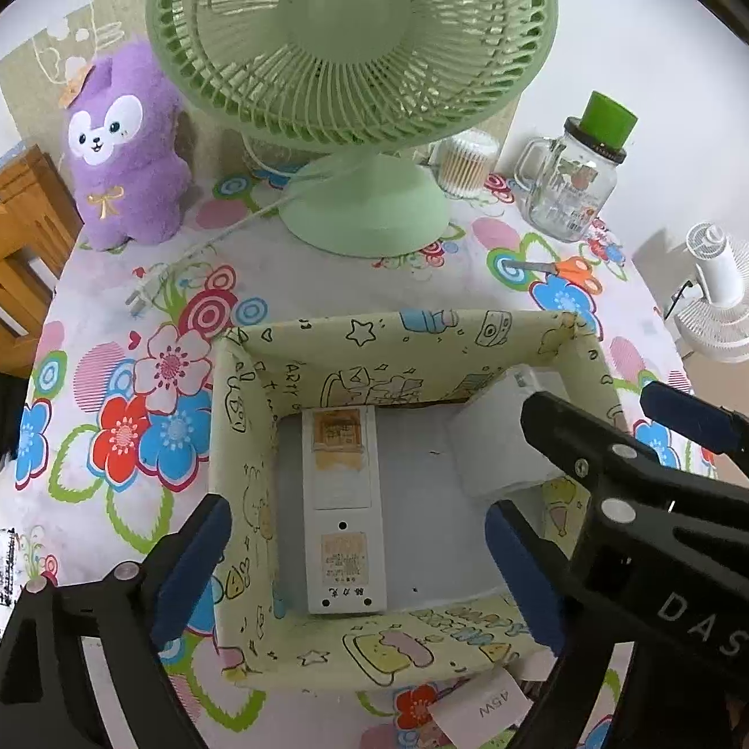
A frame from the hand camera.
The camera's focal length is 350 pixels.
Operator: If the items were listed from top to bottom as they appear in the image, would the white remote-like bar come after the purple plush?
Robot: yes
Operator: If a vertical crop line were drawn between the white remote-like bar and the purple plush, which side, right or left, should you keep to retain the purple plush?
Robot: left
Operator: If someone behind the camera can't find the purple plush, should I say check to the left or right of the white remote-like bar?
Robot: left
